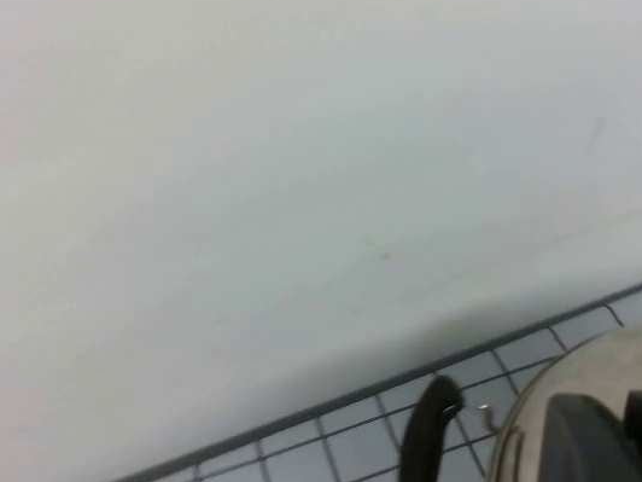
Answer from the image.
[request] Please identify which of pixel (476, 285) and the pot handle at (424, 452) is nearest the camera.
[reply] the pot handle at (424, 452)
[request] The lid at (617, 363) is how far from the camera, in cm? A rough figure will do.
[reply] 39 cm
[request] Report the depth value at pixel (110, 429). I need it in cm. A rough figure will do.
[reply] 52 cm
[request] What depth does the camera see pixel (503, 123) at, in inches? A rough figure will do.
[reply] 17 in
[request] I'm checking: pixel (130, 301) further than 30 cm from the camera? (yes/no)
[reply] yes
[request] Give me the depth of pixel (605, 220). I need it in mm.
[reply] 547 mm
